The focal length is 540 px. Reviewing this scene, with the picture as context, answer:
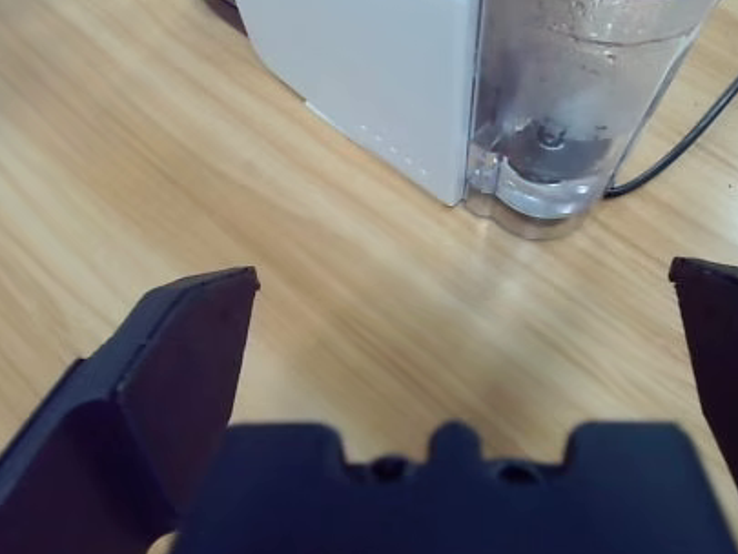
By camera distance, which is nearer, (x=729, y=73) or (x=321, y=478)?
(x=321, y=478)

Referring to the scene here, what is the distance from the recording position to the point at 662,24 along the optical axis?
170mm

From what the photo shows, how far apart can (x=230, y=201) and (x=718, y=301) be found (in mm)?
290

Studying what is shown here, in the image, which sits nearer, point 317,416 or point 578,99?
point 578,99

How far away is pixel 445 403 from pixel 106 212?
0.23m

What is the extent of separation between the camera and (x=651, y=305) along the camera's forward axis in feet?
0.93

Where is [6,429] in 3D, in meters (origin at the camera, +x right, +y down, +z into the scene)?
(-0.177, 0.075, 0.291)

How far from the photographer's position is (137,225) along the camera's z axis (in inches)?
13.18

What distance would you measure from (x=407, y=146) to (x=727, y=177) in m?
0.20

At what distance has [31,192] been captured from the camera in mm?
352

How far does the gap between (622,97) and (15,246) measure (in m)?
0.33

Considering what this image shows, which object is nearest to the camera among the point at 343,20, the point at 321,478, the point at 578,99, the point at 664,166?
the point at 321,478

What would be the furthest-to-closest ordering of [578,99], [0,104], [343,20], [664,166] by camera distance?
[0,104]
[664,166]
[343,20]
[578,99]

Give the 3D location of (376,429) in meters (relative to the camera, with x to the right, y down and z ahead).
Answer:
(0.004, 0.076, 0.271)

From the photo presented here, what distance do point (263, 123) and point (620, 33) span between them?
0.24 m

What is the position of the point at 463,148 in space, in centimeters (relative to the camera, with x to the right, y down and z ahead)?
(4.8, -6.5, 27.2)

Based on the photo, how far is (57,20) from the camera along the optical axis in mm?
413

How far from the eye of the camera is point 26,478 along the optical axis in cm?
6.8

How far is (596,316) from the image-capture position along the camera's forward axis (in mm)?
284

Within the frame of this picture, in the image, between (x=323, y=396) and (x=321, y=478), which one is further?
(x=323, y=396)

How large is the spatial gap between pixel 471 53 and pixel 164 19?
0.28m

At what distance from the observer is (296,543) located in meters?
0.05

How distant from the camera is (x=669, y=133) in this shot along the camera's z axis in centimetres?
33.1
